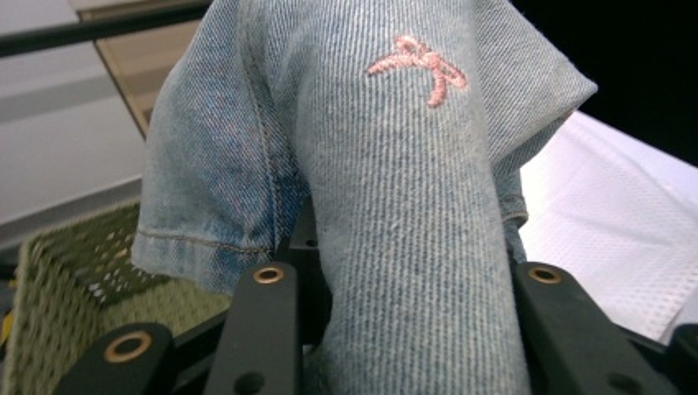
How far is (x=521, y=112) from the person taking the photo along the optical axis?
94 mm

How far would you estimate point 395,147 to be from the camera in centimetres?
6.8

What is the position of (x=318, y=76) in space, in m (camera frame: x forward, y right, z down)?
(0.075, -0.007, -0.026)

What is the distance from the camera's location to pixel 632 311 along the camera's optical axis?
366 mm

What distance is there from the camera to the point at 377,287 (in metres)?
0.063

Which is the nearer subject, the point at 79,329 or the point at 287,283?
the point at 287,283

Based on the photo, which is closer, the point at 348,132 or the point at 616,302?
the point at 348,132

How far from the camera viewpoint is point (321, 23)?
3.08 inches

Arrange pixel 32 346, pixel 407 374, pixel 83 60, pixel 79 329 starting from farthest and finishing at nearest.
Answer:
pixel 83 60 > pixel 79 329 > pixel 32 346 > pixel 407 374

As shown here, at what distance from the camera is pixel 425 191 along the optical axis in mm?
66

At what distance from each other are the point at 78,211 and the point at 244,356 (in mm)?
1575

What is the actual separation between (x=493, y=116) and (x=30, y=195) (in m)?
1.551

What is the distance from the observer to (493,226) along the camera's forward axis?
6.9 centimetres

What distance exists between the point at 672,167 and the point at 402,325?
0.664m

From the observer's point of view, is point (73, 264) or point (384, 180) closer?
point (384, 180)

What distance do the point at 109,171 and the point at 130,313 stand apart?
1144 mm

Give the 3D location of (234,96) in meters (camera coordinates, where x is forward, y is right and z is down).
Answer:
(0.100, -0.032, -0.029)

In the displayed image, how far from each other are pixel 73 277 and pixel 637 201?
26.21 inches

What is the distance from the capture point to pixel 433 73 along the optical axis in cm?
7.4

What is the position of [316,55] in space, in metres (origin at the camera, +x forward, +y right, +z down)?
(0.077, -0.007, -0.031)

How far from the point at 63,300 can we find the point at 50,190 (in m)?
1.193

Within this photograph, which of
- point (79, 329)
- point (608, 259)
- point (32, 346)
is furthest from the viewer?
point (608, 259)

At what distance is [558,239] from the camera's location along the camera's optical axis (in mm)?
436
